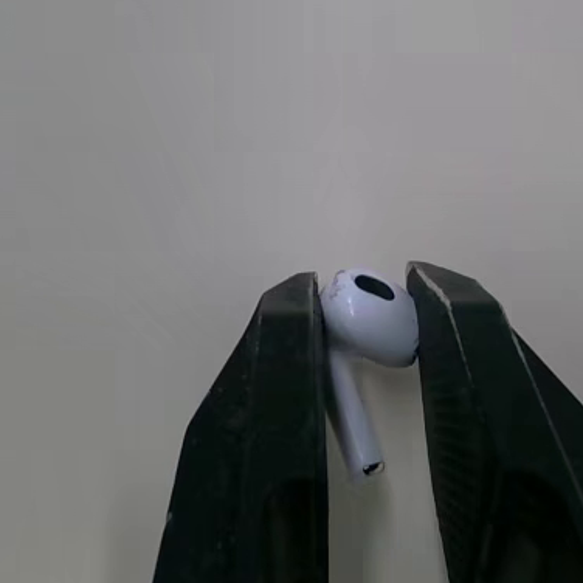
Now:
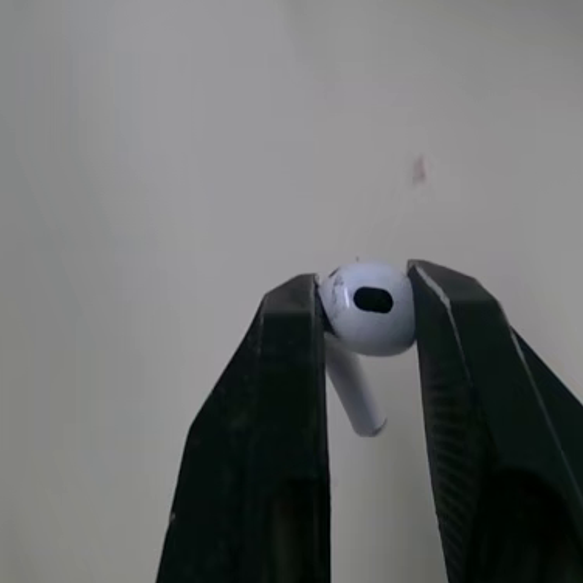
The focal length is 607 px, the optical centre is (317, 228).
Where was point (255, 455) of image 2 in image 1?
on the gripper
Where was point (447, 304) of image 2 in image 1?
on the gripper
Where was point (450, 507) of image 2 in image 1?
on the gripper
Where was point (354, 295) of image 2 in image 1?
moved
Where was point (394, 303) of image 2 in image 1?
moved
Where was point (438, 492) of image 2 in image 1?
on the gripper
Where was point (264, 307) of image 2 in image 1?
on the gripper
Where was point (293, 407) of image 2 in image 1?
on the gripper
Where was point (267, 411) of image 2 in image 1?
on the gripper
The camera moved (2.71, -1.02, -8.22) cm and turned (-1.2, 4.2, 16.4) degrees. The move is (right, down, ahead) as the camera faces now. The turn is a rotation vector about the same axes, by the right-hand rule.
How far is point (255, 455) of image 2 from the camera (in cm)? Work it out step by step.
Same point in image 1: it moves with the camera, so can't triangulate
Depth by eye ≈ 6.1 cm
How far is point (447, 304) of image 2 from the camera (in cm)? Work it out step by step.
Same point in image 1: it moves with the camera, so can't triangulate
Depth by eye ≈ 7.6 cm
